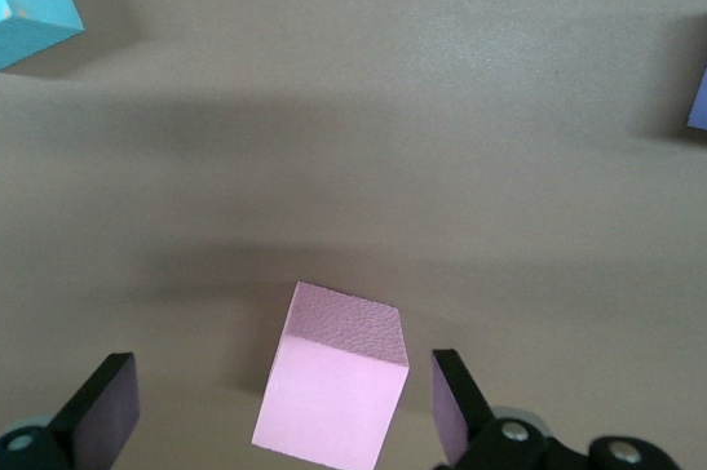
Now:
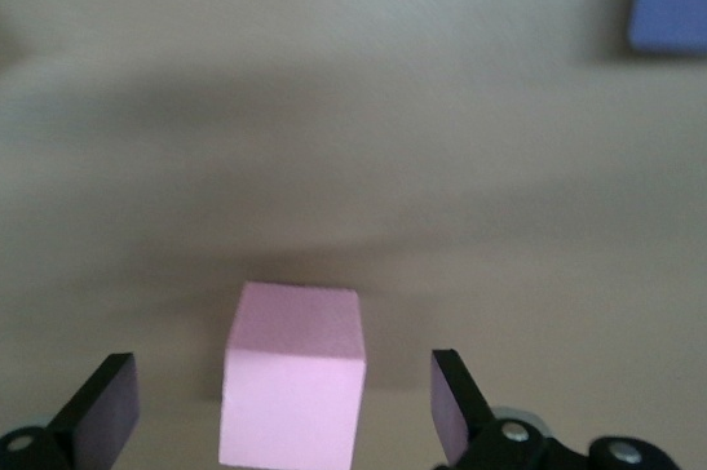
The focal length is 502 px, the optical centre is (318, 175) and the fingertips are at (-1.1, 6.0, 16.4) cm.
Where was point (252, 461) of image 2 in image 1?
[283, 447]
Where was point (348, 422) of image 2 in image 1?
[381, 424]
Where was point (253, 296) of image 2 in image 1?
[305, 293]
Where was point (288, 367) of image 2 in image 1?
[336, 361]
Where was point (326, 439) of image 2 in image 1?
[358, 437]
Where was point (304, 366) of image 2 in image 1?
[351, 362]
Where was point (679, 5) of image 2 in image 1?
out of view
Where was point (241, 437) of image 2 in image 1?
[278, 421]
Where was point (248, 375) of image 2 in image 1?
[297, 362]
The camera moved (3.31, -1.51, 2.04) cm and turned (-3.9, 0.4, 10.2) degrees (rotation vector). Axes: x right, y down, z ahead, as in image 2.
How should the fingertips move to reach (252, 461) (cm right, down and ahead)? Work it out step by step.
In image 1: (283, 447)
Lens distortion: small
With the camera's turn undone = (283, 447) rotated by (3.9, -0.4, -10.2) degrees = (325, 407)
Shift in x = 325 − 252 = 73 px
Pixels from centre = 325 − 318 = 7 px
Depth = (focal length × move right − pixels from centre × move ahead) / shift = (502 × 3.31 − 7 × 2.04) / 73 = (1661.62 − 14.28) / 73 = 1647.34 / 73 = 22.6 cm
Right of the camera ≈ -3.0 cm
Down from the camera ≈ 13.1 cm
Offset = (right, down, depth) − fingertips = (-3.0, 13.1, 22.6) − (-1.1, 6.0, 16.4) = (-1.9, 7.1, 6.2) cm
Would the fingertips close on that exact spot? no
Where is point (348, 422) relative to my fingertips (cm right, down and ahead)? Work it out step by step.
In image 1: (381, 424)
Lens distortion: small
With the camera's turn undone = (381, 424) rotated by (3.9, -0.4, -10.2) degrees = (414, 369)
Shift in x = 414 − 348 = 66 px
Pixels from centre = 414 − 318 = 96 px
Depth = (focal length × move right − pixels from centre × move ahead) / shift = (502 × 3.31 − 96 × 2.04) / 66 = (1661.62 − 195.84) / 66 = 1465.78 / 66 = 22.2 cm
Right of the camera = (x − centre x) × depth / focal length = (348 − 318) × 22.2 / 502 = 1.3 cm
Down from the camera = (y − centre y) × depth / focal length = (422 − 175) × 22.2 / 502 = 10.9 cm
Offset = (right, down, depth) − fingertips = (1.3, 10.9, 22.2) − (-1.1, 6.0, 16.4) = (2.4, 4.9, 5.8) cm
Would the fingertips close on that exact spot? no
